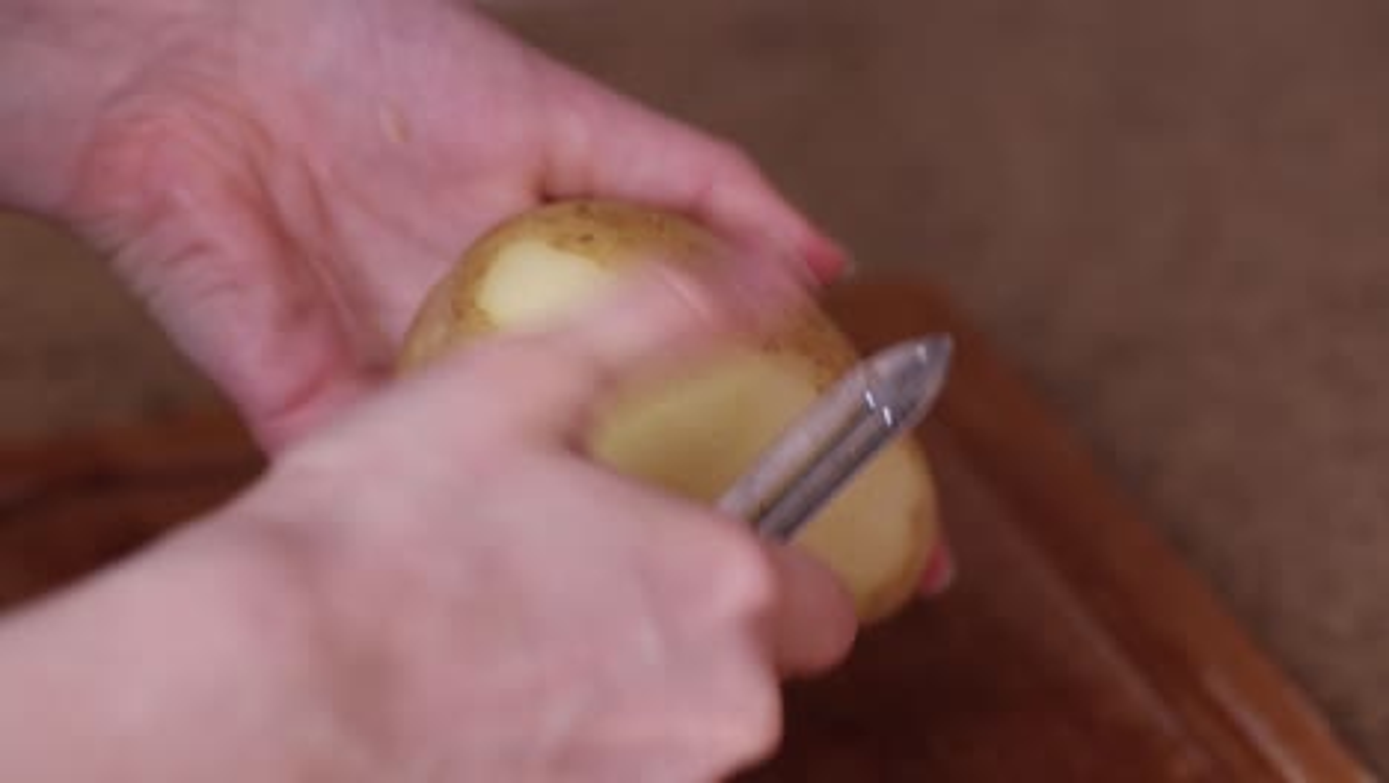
[request] What's the distance from my viewpoint to the vegetable peeler (centimetres)?
[reply] The vegetable peeler sits 45.5 centimeters from the camera.
[request] distance camera the potato at pixel [693, 398]
Use centimetres.
[reply] Relative to the camera, the potato at pixel [693, 398] sits at a depth of 51.1 centimeters.
